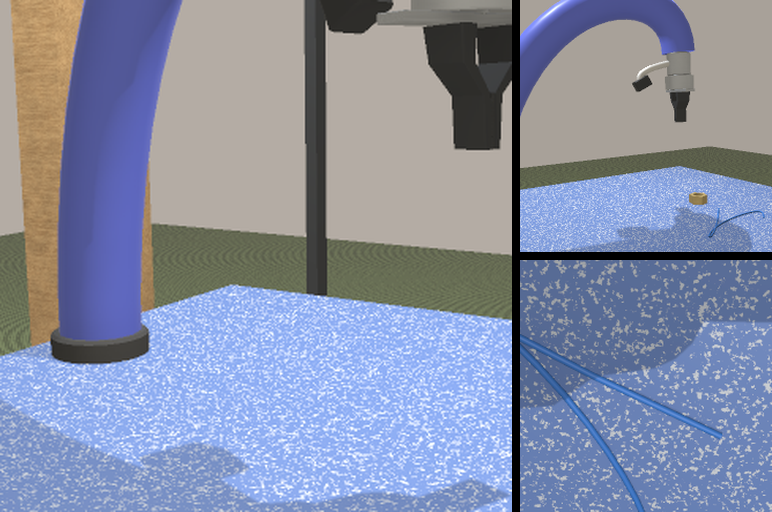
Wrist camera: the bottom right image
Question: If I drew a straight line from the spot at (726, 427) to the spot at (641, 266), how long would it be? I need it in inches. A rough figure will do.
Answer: 4 in

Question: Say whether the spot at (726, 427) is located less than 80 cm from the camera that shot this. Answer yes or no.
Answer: yes

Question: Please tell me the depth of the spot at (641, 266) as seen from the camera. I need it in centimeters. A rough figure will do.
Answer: 29 cm

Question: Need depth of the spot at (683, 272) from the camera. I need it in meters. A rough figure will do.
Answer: 0.29 m

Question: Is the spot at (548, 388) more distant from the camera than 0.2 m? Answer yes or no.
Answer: yes

